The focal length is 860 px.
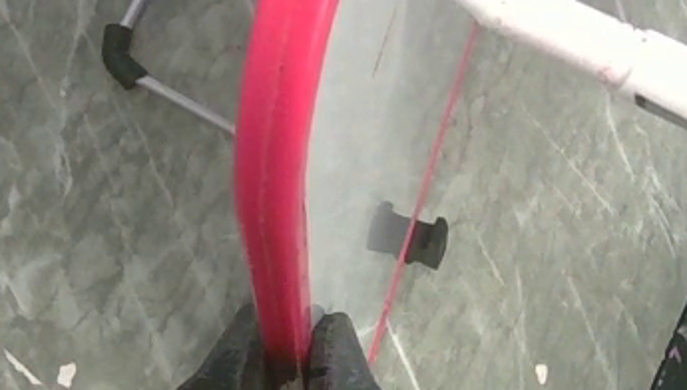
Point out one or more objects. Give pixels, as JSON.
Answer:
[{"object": "whiteboard", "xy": [295, 80]}]

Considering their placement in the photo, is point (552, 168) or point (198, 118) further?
point (552, 168)

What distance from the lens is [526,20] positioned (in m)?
0.115

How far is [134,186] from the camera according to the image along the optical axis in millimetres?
333

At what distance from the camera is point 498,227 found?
17.48 inches

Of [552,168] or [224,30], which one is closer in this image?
[224,30]

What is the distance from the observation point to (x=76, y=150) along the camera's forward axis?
0.322 meters

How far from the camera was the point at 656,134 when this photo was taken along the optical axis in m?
0.547

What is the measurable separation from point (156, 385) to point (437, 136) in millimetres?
189

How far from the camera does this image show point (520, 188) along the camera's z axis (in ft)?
1.515

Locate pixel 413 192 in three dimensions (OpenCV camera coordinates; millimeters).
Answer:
(33, -1, 411)

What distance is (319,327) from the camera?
12.8cm

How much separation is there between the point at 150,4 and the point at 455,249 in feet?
0.602

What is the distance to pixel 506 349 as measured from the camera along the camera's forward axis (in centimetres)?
42.8

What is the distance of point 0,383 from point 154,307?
62 millimetres

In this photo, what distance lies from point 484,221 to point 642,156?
152 mm

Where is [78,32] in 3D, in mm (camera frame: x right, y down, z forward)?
(-103, -63, 334)

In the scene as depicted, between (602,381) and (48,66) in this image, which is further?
(602,381)
